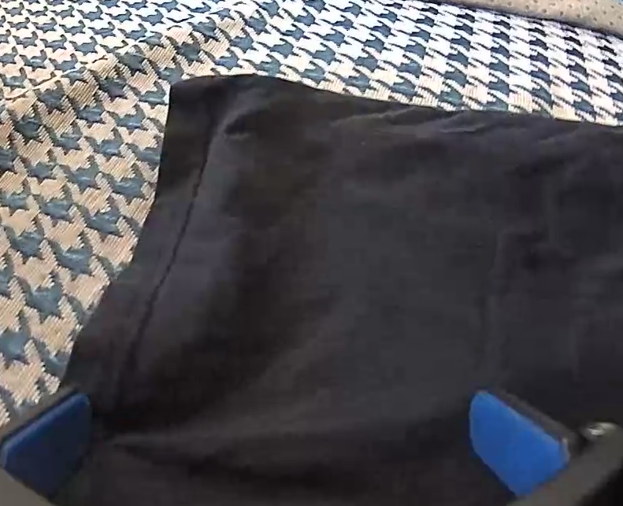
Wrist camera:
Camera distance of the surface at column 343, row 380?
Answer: Roughly 17.4 centimetres
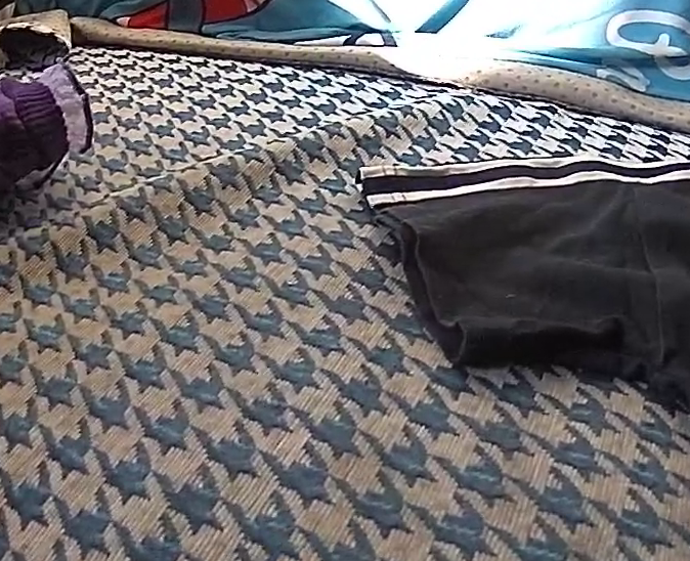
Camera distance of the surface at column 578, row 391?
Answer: Roughly 25.6 centimetres
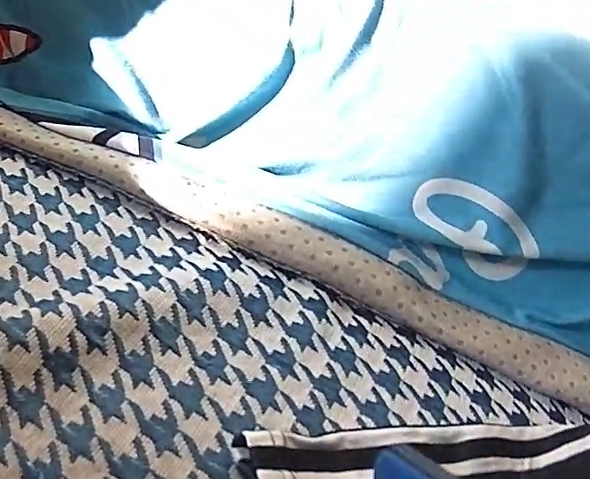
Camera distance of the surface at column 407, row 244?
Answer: Roughly 36.4 centimetres
